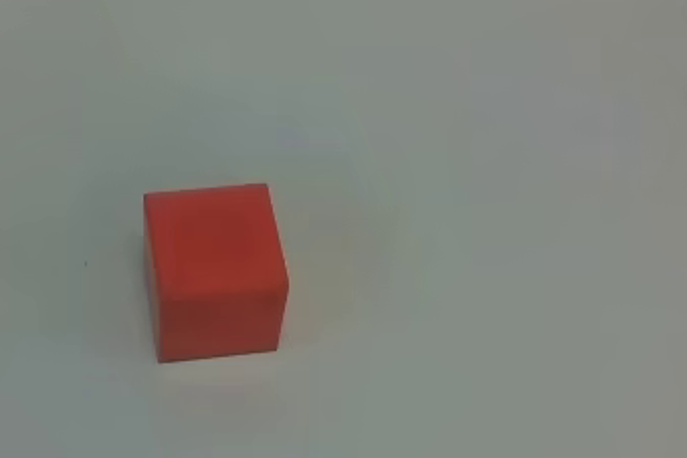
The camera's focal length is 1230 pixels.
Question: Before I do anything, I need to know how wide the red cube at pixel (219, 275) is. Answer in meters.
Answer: I'd estimate 0.039m.

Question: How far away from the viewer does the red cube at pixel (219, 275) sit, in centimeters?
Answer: Roughly 36.1cm from the viewpoint.

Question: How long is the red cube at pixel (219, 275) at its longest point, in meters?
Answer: I'd guess 0.055m.

